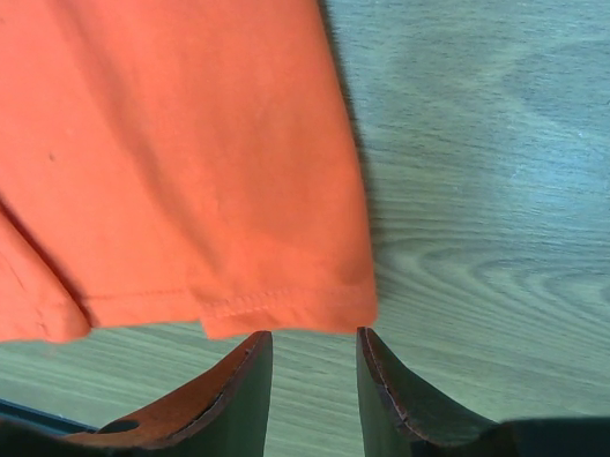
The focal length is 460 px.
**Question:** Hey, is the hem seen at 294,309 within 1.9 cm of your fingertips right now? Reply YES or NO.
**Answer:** NO.

